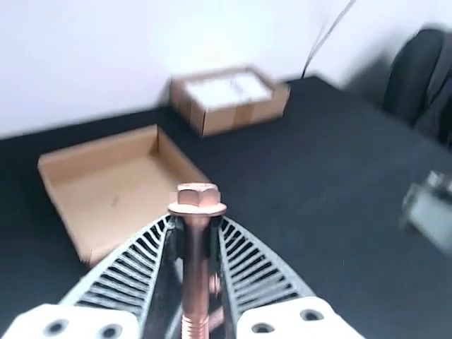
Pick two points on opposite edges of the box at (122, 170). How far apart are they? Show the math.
True span ~ 19.2 cm
Opposite edges: (60, 216), (167, 138)
Apparent span = sqrt((167 - 60)**2 + (216 - 138)**2) = 132 px
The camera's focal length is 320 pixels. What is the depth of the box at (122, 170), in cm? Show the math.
Distance = focal length * true span / apparent span = 320 * 19.2 / 132 = 46.5 cm
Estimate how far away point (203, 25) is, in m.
0.627
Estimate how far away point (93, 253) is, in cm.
35.6
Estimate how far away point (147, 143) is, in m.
0.515
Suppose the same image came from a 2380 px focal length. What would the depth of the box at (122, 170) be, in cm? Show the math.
Distance = focal length * true span / apparent span = 2380 * 19.2 / 132 = 346.2 cm
